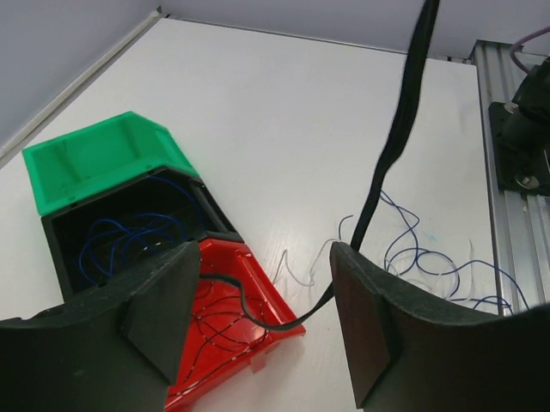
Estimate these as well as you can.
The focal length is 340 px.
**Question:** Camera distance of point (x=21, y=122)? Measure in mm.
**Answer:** 558 mm

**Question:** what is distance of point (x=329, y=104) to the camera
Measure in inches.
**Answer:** 23.4 in

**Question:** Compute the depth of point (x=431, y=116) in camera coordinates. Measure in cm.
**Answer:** 57.8 cm

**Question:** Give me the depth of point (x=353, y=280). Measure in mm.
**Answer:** 108 mm

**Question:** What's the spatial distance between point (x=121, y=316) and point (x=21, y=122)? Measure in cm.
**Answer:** 64.4 cm

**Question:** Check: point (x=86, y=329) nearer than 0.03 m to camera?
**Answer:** no

